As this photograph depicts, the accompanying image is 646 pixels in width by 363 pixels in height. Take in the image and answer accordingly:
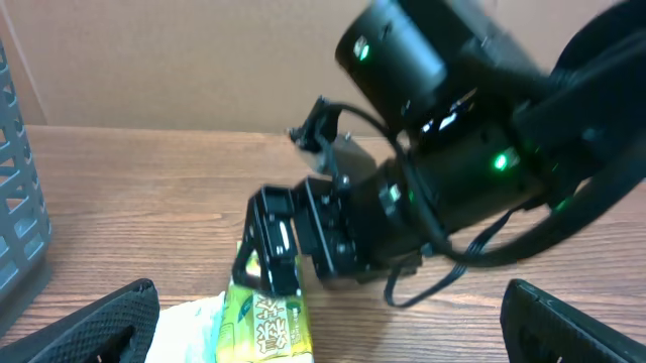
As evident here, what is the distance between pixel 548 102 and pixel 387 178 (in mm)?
83

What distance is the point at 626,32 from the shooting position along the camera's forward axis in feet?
0.355

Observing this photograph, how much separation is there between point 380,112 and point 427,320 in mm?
204

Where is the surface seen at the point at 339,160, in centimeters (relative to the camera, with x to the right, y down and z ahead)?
(1.1, -1.5, 22.8)

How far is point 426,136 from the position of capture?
16.1 cm

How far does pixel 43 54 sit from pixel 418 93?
2.204 feet

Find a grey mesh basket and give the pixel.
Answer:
[15,192]

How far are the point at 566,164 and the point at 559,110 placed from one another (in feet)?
0.073

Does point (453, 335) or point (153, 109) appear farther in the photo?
point (153, 109)

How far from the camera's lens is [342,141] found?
24.1cm

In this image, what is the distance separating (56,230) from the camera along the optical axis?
1.155ft

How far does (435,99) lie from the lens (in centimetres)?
14.5

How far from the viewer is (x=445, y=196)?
15.5cm

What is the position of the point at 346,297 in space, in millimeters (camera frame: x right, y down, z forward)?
(20, 106, 299)

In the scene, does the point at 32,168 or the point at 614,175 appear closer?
the point at 614,175

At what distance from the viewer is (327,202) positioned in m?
0.196

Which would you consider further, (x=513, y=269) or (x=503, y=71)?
(x=513, y=269)

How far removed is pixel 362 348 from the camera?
259mm
